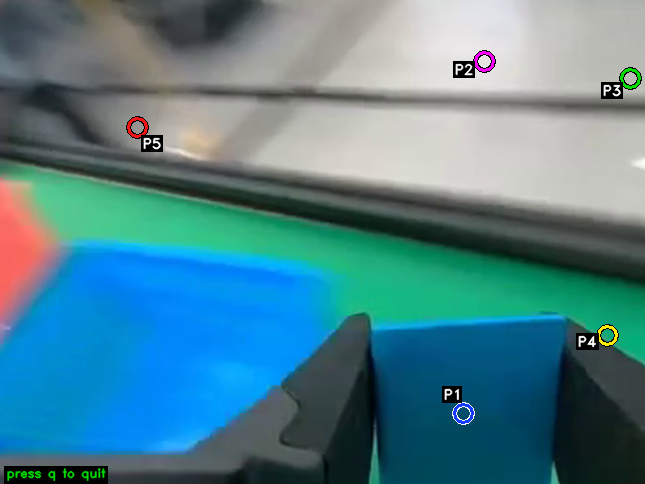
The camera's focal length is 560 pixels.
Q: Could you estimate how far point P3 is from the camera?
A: Looks like 1.552 m.
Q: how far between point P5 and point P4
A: Roughly 2.732 m.
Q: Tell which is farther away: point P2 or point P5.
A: Point P5.
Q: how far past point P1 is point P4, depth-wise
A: It's 0.119 m deeper.
